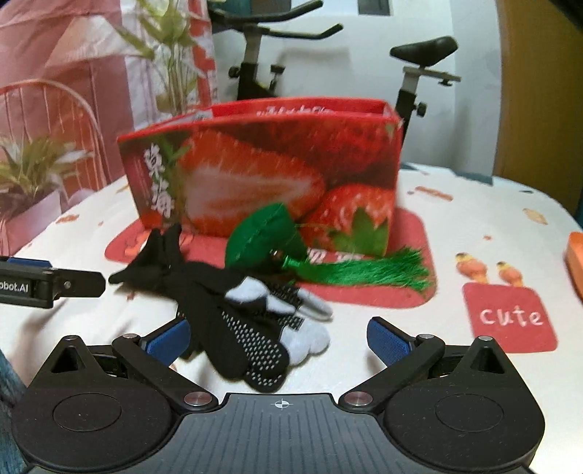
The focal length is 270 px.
How far from the camera would you say the spot at pixel (312, 370) is?
roughly 161 mm
Looking at this photo, what's the depth of the spot at pixel (388, 168)?
roughly 195 mm
Check whether the distance from the camera to the spot at pixel (327, 377) is below 100 mm.
no
how far the spot at pixel (327, 377) from the spot at pixel (302, 387)
roughly 17 mm
What's the distance to the spot at pixel (71, 214) from the camera position?
roughly 427 mm
